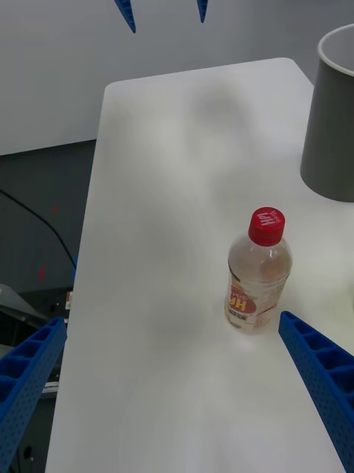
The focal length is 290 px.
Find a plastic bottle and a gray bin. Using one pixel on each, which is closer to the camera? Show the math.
Plastic bottle: at (257, 281), depth: about 29.7 cm
Gray bin: at (335, 118), depth: about 43.7 cm
Depths: 29.7 < 43.7
Answer: plastic bottle
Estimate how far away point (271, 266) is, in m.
0.286
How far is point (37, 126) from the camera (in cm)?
192.0
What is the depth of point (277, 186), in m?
0.583
